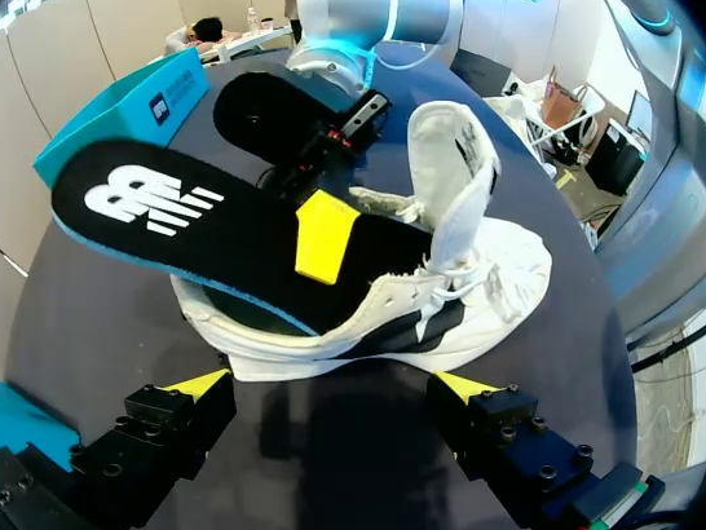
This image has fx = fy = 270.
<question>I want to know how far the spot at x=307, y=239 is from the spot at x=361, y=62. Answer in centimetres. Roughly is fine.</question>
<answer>24</answer>
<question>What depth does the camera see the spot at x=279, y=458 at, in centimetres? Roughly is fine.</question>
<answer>16</answer>
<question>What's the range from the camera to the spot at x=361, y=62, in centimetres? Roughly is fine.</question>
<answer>24</answer>
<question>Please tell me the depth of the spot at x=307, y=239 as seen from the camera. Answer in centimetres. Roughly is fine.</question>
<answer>13</answer>
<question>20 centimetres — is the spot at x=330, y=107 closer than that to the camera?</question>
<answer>Yes</answer>
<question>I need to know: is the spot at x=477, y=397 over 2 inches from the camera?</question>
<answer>Yes</answer>
